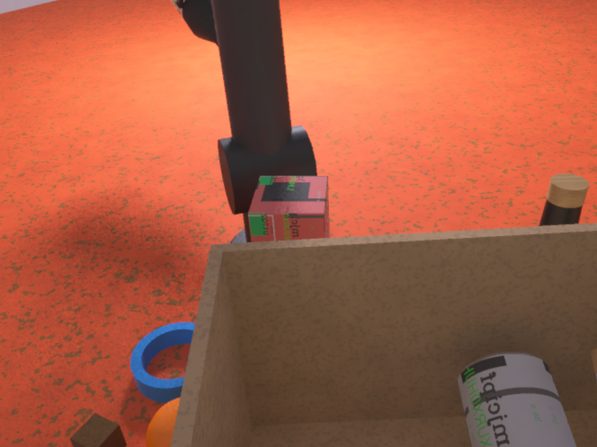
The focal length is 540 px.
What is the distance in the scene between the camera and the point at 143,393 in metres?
0.580

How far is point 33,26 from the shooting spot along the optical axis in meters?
2.232

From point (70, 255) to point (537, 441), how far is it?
68.3 centimetres

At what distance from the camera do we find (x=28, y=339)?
2.179 feet

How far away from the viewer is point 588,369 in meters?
0.502

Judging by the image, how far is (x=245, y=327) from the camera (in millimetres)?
465

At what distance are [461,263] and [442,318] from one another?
2.33 inches

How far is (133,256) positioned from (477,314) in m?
0.528

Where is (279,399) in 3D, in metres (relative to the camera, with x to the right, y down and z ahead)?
(-0.019, 0.171, 0.517)

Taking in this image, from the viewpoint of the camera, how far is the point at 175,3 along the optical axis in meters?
0.968

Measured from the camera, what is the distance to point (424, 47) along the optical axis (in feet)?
5.413

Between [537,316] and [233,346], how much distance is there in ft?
0.857

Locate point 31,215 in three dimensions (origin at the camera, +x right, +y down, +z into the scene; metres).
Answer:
(-0.459, -0.013, 0.922)

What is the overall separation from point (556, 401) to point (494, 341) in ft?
0.257

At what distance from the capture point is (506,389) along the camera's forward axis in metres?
0.412

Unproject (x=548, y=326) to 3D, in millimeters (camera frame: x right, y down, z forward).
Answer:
(218, 90, 471)

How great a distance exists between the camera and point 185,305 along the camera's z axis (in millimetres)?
703
